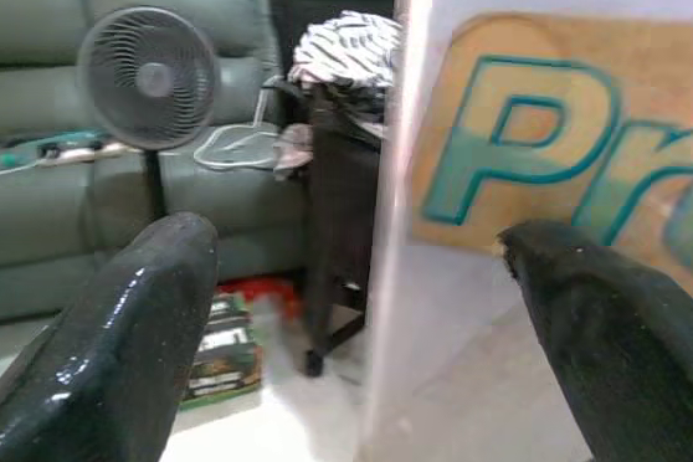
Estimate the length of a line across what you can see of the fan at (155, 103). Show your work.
True span ≈ 23.0 cm
Edges: (108, 131), (218, 67)
Span in the image = √((218 − 108)² + (131 − 67)²) = 127 px
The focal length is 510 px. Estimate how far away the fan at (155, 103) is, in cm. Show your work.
Depth = focal length × true span / span in the image = 510 × 23.0 / 127 = 92.4 cm
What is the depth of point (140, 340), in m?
0.066
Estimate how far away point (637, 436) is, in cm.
6.6
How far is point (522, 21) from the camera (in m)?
0.098
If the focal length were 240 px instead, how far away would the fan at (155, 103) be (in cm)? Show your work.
Depth = focal length × true span / span in the image = 240 × 23.0 / 127 = 43.5 cm
